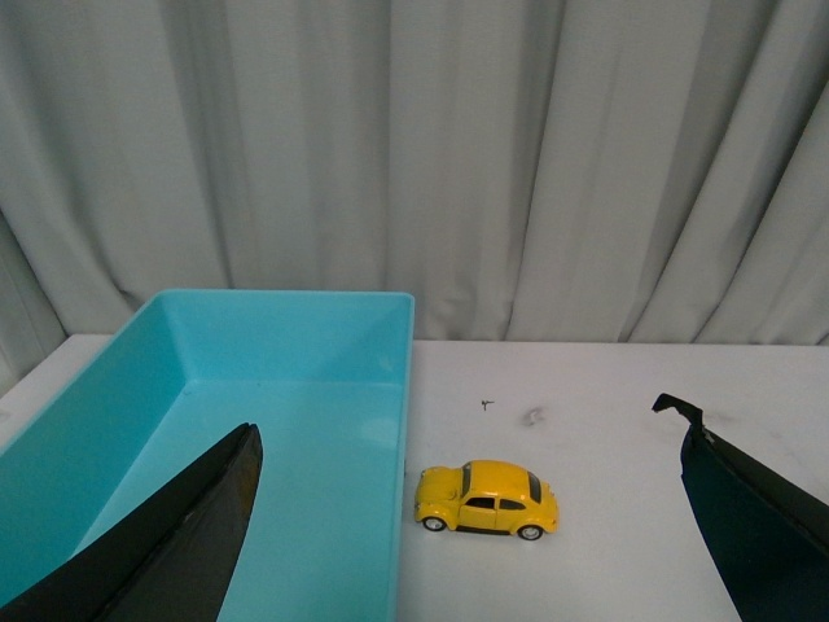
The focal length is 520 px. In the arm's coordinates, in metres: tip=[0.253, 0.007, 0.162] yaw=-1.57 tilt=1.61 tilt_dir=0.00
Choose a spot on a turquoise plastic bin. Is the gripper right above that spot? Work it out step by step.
Turquoise plastic bin: at (317, 512)
Where the gripper would land: below the picture
Error right in the picture ≈ -0.074 m
Error up in the picture ≈ 0.197 m
Picture right, in the arm's axes = (cos(yaw), sin(yaw)) = (cos(-1.57), sin(-1.57)) = (0.001, -1.000)
Picture up, in the arm's axes = (-sin(yaw), cos(yaw)) = (1.000, 0.001)
Move = error right × picture right + error up × picture up = -0.074 × (0.001, -1.000) + 0.197 × (1.000, 0.001) = (0.197, 0.074) m
Goal = tip + move = (0.253, 0.007) + (0.197, 0.074) = (0.450, 0.081) m
Distance to move = √(0.197² + 0.074²) = 0.210 m
Lined up (within 0.02 m)? 0.210 ≥ 0.02, so no
